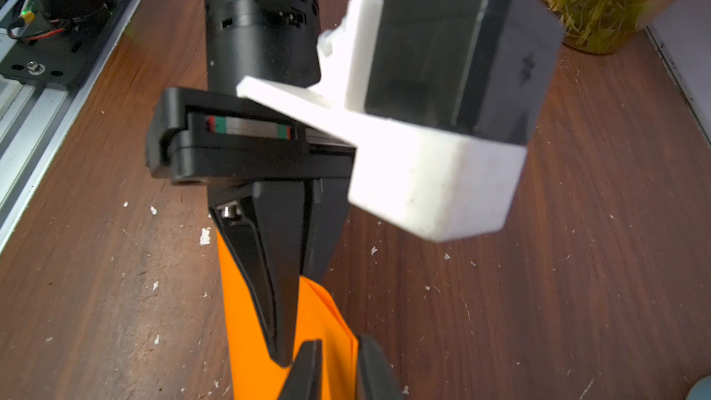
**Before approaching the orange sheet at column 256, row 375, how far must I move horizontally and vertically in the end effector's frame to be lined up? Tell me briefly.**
Shift 3.8 centimetres to the left and 7.1 centimetres down.

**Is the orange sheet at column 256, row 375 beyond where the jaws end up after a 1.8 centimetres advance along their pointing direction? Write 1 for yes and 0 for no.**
1

